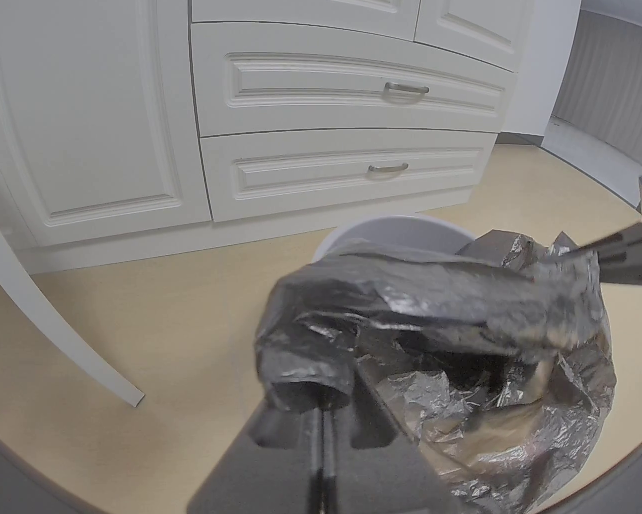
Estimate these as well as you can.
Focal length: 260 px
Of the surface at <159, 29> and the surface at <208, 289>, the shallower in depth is the surface at <159, 29>.
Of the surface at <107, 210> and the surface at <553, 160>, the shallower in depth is the surface at <107, 210>.
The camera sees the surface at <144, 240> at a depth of 48.1 cm.
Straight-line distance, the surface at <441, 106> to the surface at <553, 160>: 175.8 cm.
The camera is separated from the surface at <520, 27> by 38.8 cm.
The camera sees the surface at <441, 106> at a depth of 49.2 cm.
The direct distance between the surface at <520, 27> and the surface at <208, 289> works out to 97.2 cm.
